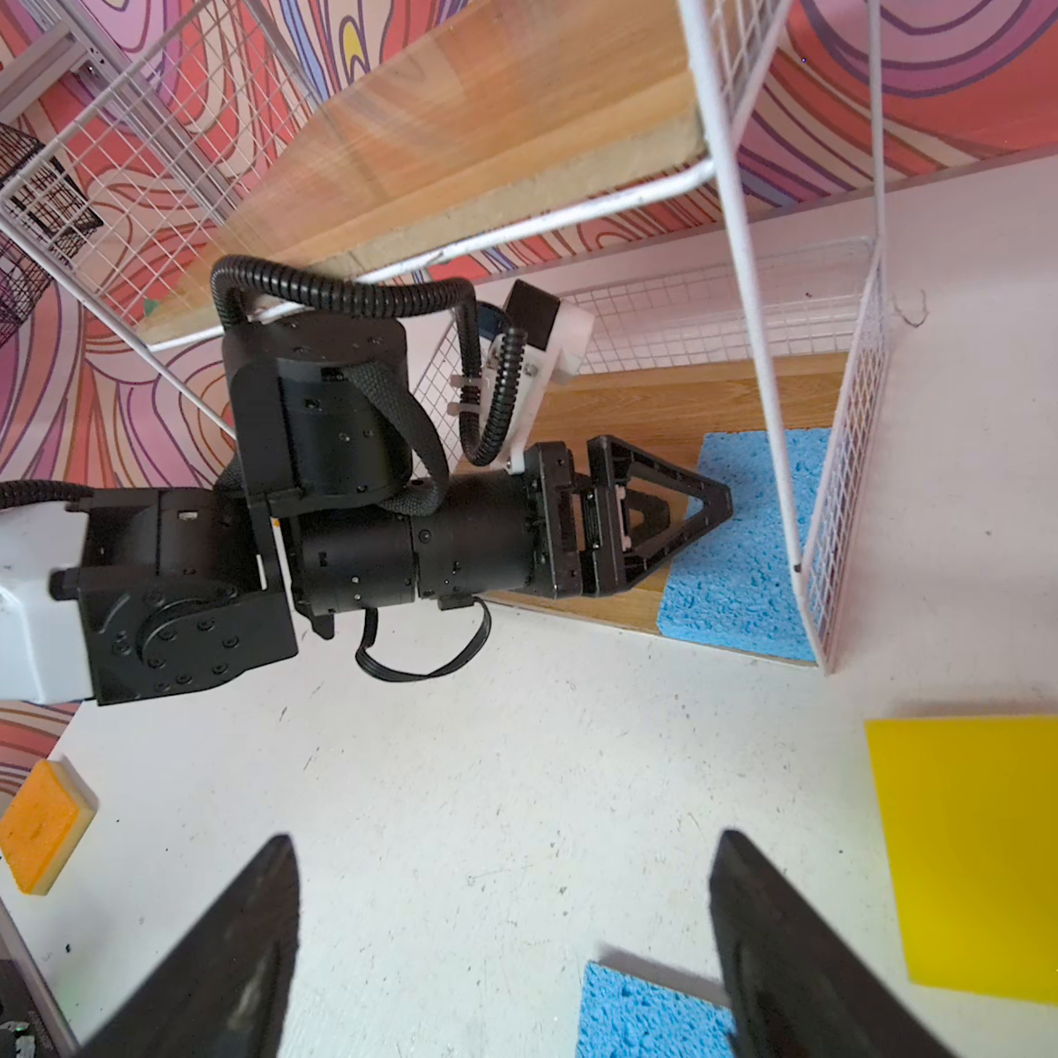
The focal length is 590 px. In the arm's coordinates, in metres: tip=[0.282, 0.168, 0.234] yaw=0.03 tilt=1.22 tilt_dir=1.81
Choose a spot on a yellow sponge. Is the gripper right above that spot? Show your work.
Yellow sponge: pixel (1010, 852)
Spot straight below the gripper: (753, 984)
Error right in the picture ≈ 0.100 m
Error up in the picture ≈ 0.028 m
Picture right, in the arm's axes = (cos(yaw), sin(yaw)) = (cos(0.03), sin(0.03)) = (1.000, 0.030)
Picture up, in the arm's axes = (-sin(yaw), cos(yaw)) = (-0.030, 1.000)
Move = error right · picture right + error up · picture up = 0.100 · (1.000, 0.030) + 0.028 · (-0.030, 1.000) = (0.099, 0.031) m
Goal = tip + move = (0.282, 0.168) + (0.099, 0.031) = (0.381, 0.199) m
Distance to move = √(0.099² + 0.031²) = 0.104 m
Lined up (within 0.02 m)? 0.104 ≥ 0.02, so no
